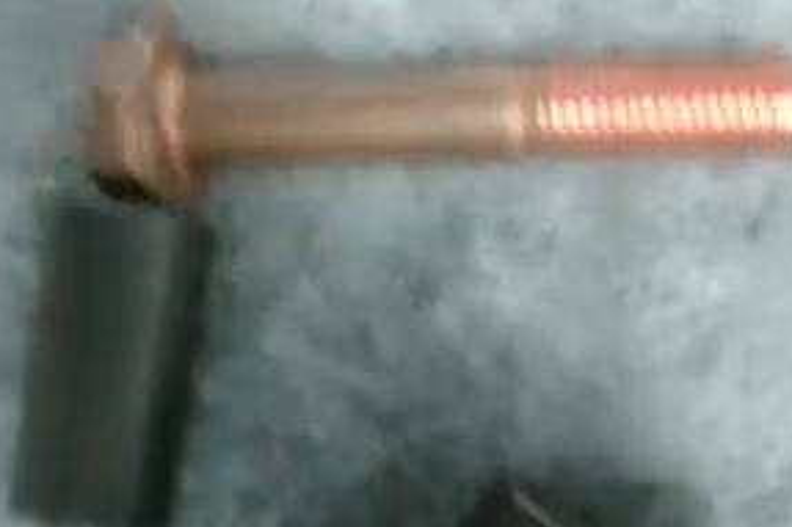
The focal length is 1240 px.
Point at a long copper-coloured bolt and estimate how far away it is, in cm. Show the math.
Pixel: (175, 117)
Opposite edges: (96, 98), (756, 151)
Apparent size = √((756 - 96)² + (151 - 98)²) = 662 px
Physical size ≈ 6.8 cm
Depth = focal length · physical size / apparent size = 1240 · 6.8 / 662 = 12.7 cm
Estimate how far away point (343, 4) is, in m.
0.14
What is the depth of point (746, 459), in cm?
12.6
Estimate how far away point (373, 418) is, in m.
0.14
